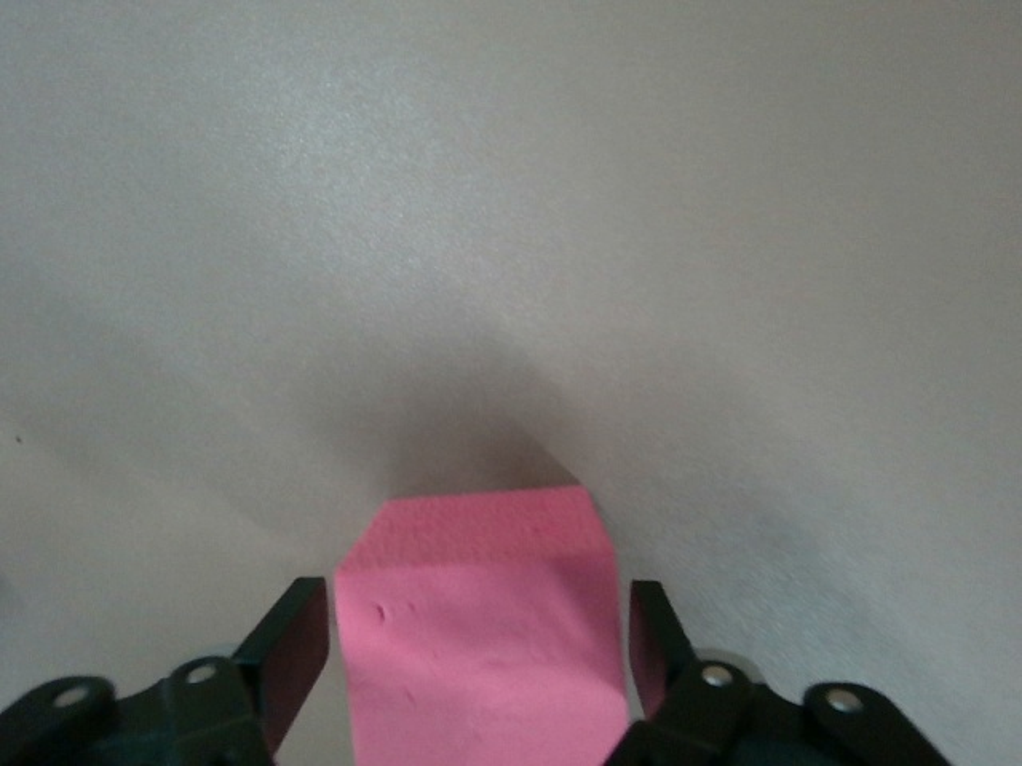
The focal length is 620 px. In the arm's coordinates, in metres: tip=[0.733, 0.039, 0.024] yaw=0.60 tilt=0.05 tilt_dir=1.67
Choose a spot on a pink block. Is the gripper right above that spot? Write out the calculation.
Pink block: at (476, 599)
Spot straight below the gripper: (477, 623)
Offset right in the picture ≈ 0.002 m
Offset up in the picture ≈ 0.019 m
Picture right, in the arm's axes = (cos(yaw), sin(yaw)) = (cos(0.60), sin(0.60)) = (0.825, 0.565)
Picture up, in the arm's axes = (-sin(yaw), cos(yaw)) = (-0.565, 0.825)
Move = offset right · picture right + offset up · picture up = 0.002 · (0.825, 0.565) + 0.019 · (-0.565, 0.825) = (-0.009, 0.017) m
Target = tip + move = (0.733, 0.039) + (-0.009, 0.017) = (0.724, 0.056) m
Length of the move = √((-0.009)² + 0.017²) = 0.019 m
Lined up (within 0.02 m)? 0.019 < 0.02, so yes
